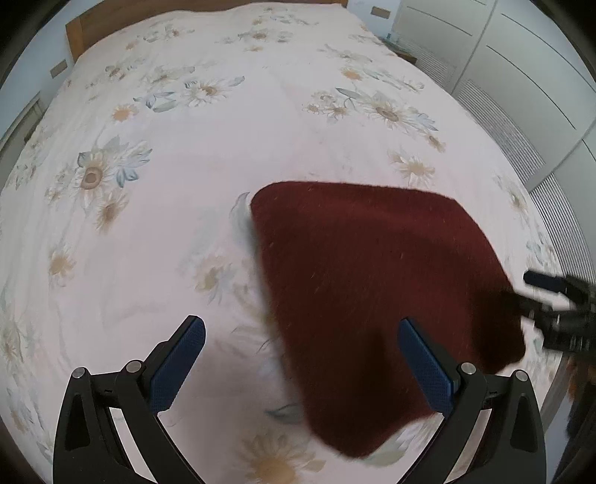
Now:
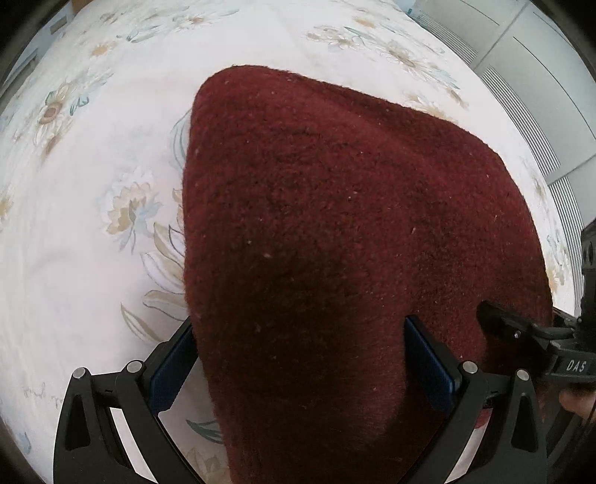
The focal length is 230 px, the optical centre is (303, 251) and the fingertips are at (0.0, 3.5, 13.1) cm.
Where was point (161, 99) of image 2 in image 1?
[209, 181]
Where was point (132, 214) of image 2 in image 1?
[214, 278]
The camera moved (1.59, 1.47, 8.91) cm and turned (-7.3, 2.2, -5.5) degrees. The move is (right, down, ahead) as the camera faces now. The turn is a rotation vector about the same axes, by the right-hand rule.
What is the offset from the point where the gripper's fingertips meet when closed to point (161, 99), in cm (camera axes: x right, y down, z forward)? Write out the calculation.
Match in image 1: (209, 181)
Lens distortion: too large to triangulate
Depth by eye ≈ 13.6 cm
Right of the camera ≈ -12.3 cm
Down from the camera ≈ -13.1 cm
Offset = (right, down, depth) − fingertips = (-12.3, -13.1, 13.6) − (0.0, 3.5, 13.1) = (-12.3, -16.6, 0.5) cm
Between the fingers? no
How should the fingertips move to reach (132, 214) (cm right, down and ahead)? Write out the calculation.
Match in image 1: (214, 278)
Lens distortion: too large to triangulate
Depth by eye ≈ 11.6 cm
Right of the camera ≈ -11.1 cm
Down from the camera ≈ -2.4 cm
Offset = (right, down, depth) − fingertips = (-11.1, -2.4, 11.6) − (0.0, 3.5, 13.1) = (-11.1, -5.9, -1.5) cm
Between the fingers? no
